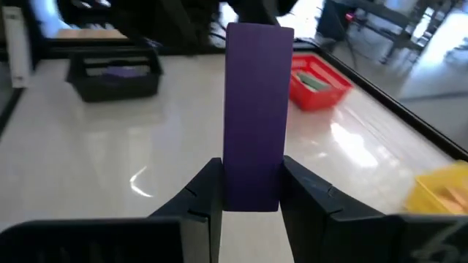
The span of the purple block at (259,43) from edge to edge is 0.024 m.
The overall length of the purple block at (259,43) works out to 0.072 m.
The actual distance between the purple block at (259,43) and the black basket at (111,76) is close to 0.432 m.
